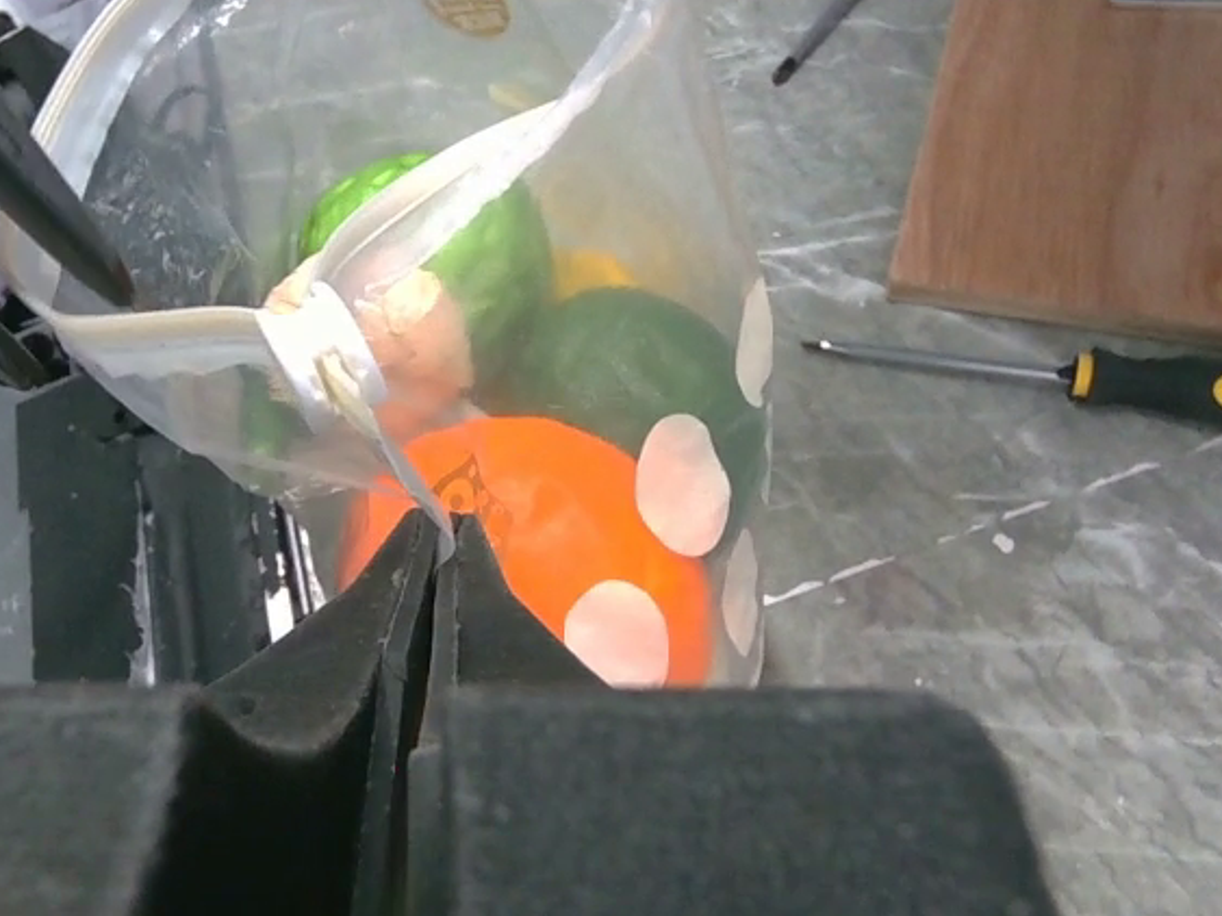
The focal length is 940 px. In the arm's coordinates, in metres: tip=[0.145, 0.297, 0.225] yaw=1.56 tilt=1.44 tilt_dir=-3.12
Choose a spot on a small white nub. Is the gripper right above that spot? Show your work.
Small white nub: pixel (324, 363)
Where the gripper would land: (615, 793)
Error right in the image: about -0.009 m
Error up in the image: about 0.013 m
Image right, in the arm's axes = (cos(yaw), sin(yaw)) = (cos(1.56), sin(1.56)) = (0.011, 1.000)
Image up, in the arm's axes = (-sin(yaw), cos(yaw)) = (-1.000, 0.011)
Move = error right * image right + error up * image up = -0.009 * (0.011, 1.000) + 0.013 * (-1.000, 0.011) = (-0.013, -0.009) m
Target = tip + move = (0.145, 0.297) + (-0.013, -0.009) = (0.132, 0.288) m
Distance to move = sqrt((-0.013)^2 + (-0.009)^2) = 0.016 m
Lined up (within 0.02 m)? 0.016 < 0.02, so yes
